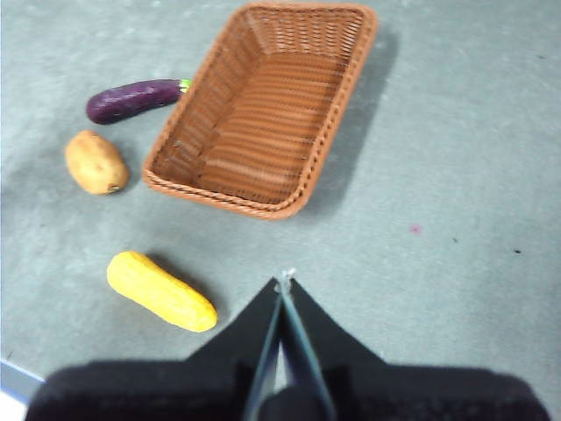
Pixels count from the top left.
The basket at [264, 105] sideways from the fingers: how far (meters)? Left 0.028 meters
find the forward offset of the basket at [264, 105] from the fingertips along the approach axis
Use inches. 15.8 inches
